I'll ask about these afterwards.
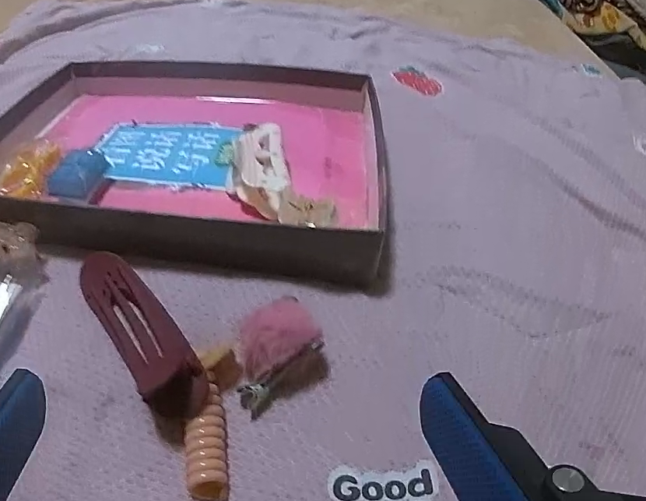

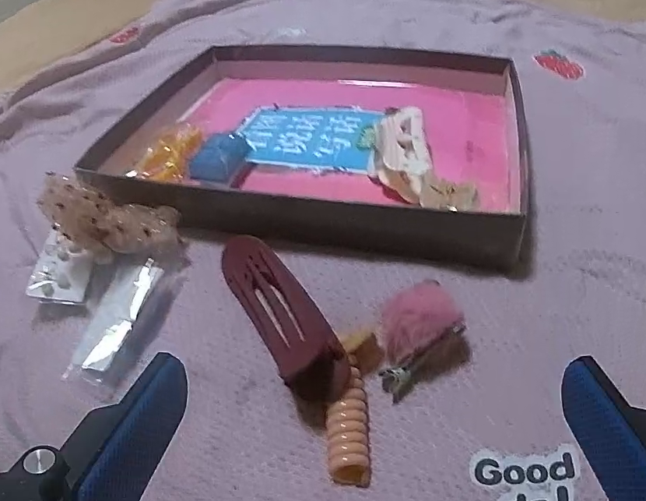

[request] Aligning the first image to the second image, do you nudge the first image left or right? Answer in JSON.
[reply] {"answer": "right"}
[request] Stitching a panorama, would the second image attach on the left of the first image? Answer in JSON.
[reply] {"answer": "yes"}
